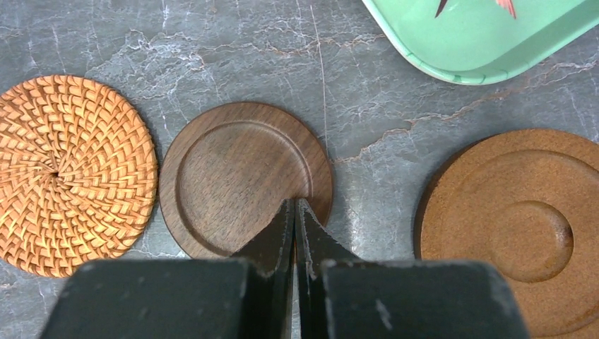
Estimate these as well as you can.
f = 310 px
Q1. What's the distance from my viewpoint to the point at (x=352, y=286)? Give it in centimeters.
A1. 3.2 centimeters.

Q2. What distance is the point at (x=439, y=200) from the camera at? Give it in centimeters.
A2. 14.6 centimeters.

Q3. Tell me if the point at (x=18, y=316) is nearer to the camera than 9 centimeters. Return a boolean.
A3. False

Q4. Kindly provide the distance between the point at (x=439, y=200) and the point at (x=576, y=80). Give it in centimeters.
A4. 9.6 centimeters.

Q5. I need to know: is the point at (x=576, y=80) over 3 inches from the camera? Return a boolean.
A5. True

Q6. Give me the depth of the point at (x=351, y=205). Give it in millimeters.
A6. 159 millimeters.

